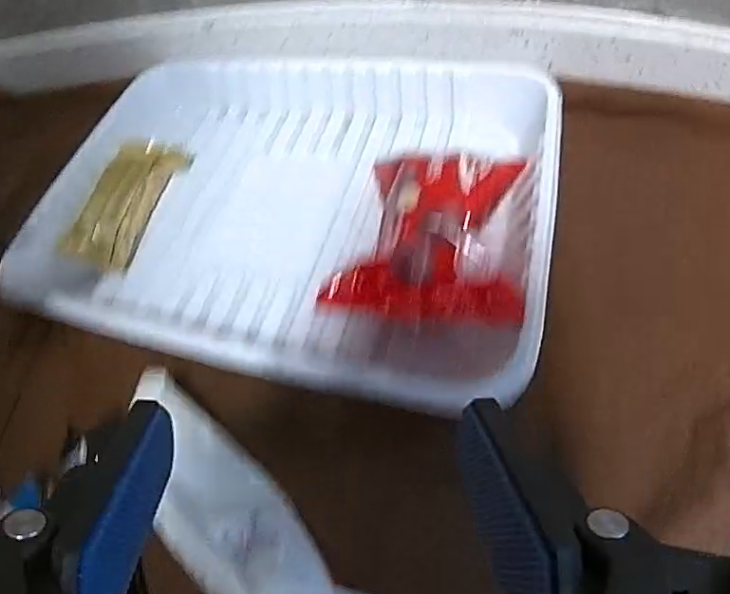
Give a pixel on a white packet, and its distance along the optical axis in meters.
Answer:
(254,515), 0.194 meters

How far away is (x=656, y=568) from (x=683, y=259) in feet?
0.70

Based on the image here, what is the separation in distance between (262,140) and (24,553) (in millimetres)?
304

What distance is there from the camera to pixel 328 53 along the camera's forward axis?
0.33 m

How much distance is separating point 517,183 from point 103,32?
306mm

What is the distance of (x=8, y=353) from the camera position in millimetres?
280

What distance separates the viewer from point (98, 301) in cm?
28.4

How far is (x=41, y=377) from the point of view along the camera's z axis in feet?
0.88

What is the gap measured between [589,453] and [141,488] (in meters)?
0.17

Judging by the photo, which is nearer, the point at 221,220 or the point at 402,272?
the point at 402,272

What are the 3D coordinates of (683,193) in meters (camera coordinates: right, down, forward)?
(0.162, -0.049, 0.260)

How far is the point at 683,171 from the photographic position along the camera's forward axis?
0.27 m

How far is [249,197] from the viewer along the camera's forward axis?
313mm

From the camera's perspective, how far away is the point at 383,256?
8.55 inches

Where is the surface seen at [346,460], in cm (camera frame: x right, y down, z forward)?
(-0.6, 6.5, 22.5)

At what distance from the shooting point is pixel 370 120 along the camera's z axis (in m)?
0.33

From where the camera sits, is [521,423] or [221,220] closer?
[521,423]

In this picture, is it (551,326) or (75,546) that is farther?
(551,326)
